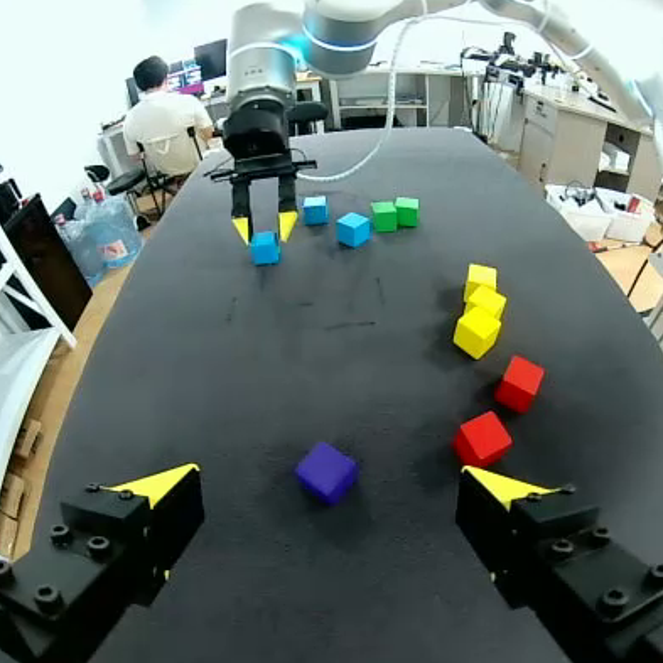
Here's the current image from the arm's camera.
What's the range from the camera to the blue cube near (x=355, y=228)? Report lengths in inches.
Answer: Roughly 16.4 inches from the viewpoint.
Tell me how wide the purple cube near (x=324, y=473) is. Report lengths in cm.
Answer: Something like 3.6 centimetres.
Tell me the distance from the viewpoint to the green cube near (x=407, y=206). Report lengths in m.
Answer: I'd estimate 0.442 metres.
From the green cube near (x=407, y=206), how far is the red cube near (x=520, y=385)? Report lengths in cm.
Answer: roughly 29.1 centimetres
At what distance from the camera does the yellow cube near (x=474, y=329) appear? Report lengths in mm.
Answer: It's 293 millimetres away.
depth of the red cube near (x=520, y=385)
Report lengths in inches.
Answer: It's roughly 9.9 inches from the lens.
